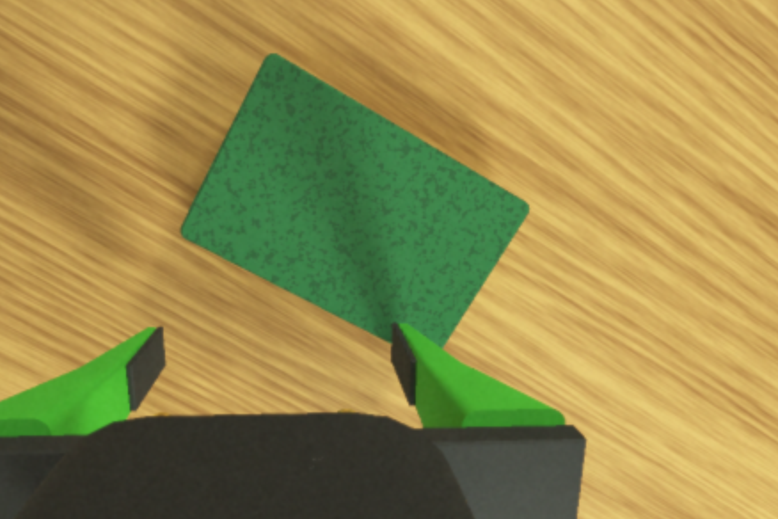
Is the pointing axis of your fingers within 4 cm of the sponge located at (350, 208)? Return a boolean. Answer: false
